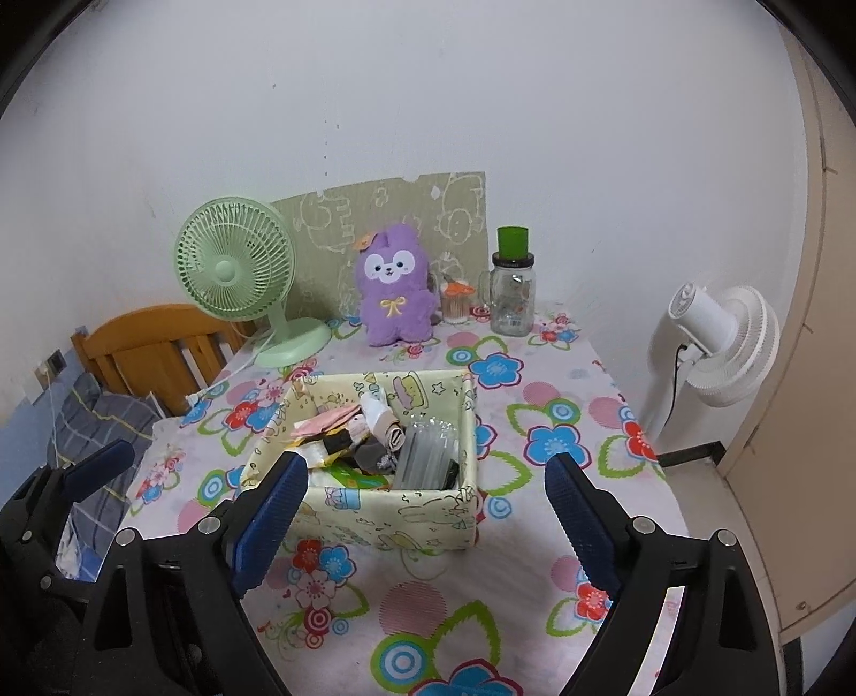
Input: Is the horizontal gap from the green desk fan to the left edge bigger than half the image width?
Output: no
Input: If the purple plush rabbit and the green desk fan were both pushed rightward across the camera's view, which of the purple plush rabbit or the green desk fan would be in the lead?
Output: the purple plush rabbit
